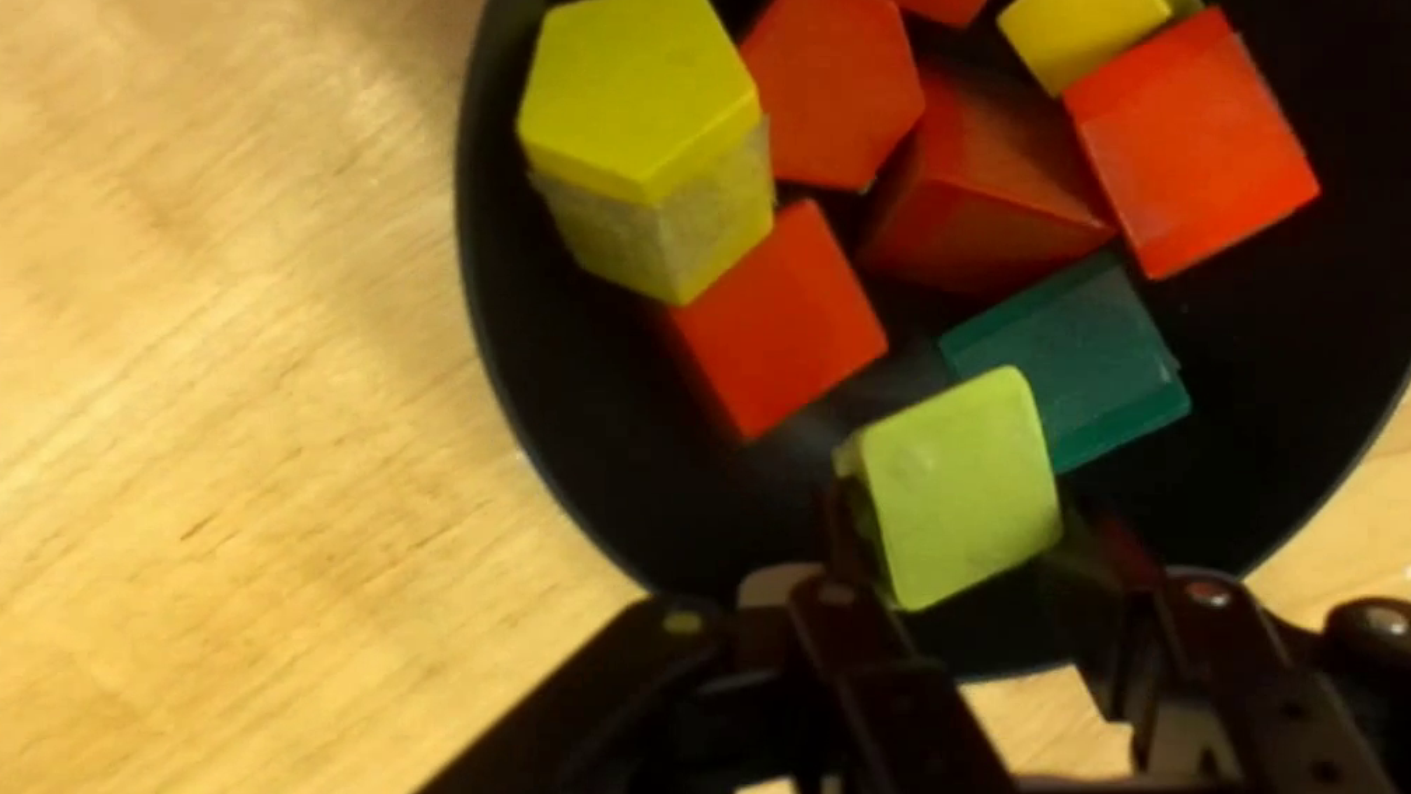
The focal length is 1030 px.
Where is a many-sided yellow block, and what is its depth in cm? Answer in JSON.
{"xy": [640, 88], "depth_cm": 16.2}
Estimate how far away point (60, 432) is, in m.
0.24
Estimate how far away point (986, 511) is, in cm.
15.6
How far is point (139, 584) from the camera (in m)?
0.25
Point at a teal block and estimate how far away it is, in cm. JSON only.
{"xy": [1072, 347], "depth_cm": 20.7}
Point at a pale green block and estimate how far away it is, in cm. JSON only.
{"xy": [962, 489], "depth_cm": 15.5}
